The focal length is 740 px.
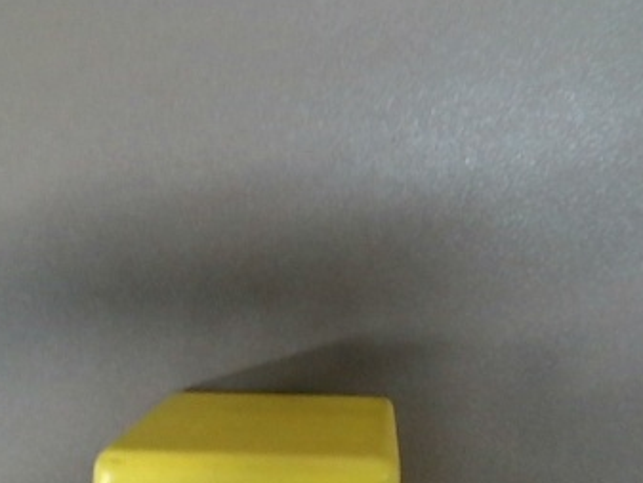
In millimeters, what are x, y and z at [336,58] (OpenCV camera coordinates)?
(3, -40, 169)

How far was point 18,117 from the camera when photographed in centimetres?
17.5

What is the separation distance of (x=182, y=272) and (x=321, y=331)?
3.5 centimetres

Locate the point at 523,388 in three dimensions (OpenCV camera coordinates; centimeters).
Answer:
(4.6, 3.4, 16.7)

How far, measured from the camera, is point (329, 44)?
0.556ft

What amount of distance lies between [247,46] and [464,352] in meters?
0.09

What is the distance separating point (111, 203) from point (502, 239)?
90 mm

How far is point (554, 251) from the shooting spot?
166 mm

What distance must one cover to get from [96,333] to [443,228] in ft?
0.28

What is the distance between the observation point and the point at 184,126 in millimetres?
172

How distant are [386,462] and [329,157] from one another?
7.2cm

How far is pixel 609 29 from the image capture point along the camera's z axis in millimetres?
165

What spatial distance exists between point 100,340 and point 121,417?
19mm

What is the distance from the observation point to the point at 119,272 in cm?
17.3

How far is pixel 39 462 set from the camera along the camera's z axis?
0.573 feet

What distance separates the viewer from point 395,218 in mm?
169

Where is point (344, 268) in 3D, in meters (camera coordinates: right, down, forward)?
(0.005, 0.006, 0.170)

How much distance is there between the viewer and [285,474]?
0.13m
